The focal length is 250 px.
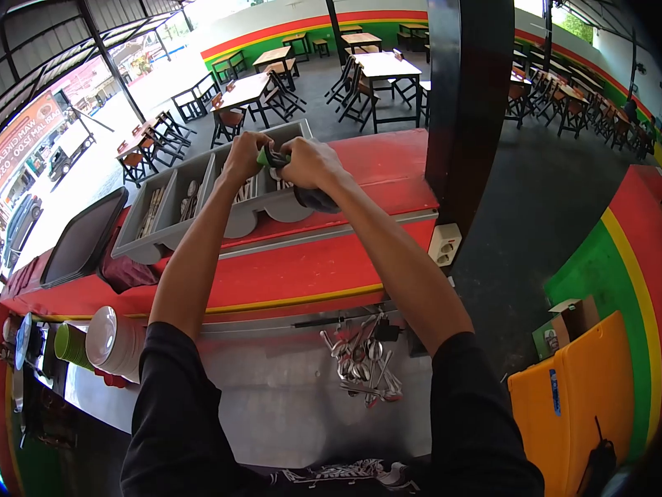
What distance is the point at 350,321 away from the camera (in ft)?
2.493

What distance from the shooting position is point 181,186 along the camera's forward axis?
0.543 m

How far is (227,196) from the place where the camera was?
0.342 metres

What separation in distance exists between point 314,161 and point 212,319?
2.267 feet

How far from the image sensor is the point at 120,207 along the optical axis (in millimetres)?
644

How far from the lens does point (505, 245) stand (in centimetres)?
159.0

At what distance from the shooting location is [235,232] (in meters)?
0.459

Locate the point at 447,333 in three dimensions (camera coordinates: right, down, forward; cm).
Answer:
(12.8, 9.2, 24.4)

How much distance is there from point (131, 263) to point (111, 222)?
0.845 ft

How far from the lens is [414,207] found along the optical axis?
46.7 cm

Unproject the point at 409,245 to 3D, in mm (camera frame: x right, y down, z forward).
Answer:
(89, -4, 279)

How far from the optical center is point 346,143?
626 millimetres

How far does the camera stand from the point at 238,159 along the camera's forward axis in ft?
1.228

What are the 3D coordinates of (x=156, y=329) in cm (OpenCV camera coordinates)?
(-19.5, 9.2, 22.6)

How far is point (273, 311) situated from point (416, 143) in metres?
0.628
